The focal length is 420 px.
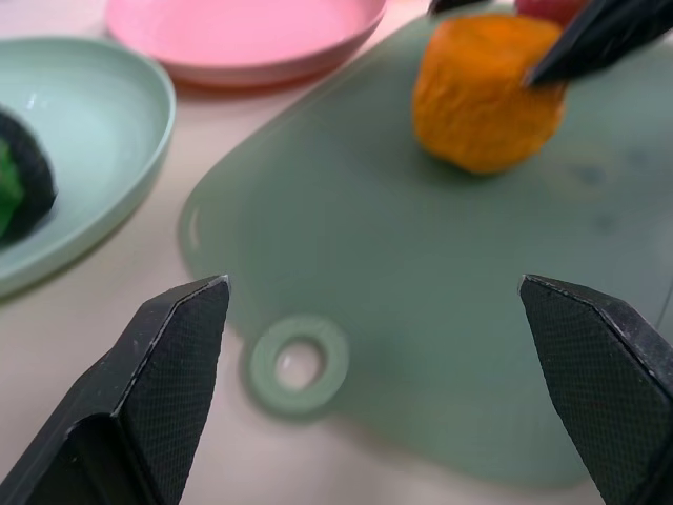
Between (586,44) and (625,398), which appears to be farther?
(586,44)

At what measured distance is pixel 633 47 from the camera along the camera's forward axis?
0.146 meters

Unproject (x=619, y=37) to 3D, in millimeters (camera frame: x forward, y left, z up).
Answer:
(142, -98, 75)

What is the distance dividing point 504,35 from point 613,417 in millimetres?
160

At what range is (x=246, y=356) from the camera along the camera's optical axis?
0.492 ft

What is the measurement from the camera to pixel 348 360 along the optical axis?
5.77 inches

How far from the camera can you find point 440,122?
7.12 inches

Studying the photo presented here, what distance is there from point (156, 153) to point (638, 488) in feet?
0.672

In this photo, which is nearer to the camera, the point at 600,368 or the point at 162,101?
the point at 600,368

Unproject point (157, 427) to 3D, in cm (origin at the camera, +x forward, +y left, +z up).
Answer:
(6.3, 2.8, -2.7)

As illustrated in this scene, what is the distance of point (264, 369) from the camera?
0.145 meters

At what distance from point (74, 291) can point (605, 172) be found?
0.247 metres

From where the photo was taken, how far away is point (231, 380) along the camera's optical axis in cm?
14.5

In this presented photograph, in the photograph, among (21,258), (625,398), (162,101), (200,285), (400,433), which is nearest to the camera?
(625,398)

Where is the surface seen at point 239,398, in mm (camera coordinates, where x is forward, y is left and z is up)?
(141, 33, -49)

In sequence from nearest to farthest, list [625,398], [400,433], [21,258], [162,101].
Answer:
[625,398], [400,433], [21,258], [162,101]

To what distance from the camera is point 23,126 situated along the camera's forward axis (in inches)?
6.88

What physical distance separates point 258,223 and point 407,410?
0.334ft

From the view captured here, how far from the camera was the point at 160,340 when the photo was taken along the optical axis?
66mm

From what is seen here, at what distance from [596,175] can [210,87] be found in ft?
0.733

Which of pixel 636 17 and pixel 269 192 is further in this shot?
pixel 269 192

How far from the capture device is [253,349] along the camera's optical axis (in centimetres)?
15.0

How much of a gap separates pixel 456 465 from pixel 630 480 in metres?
0.069
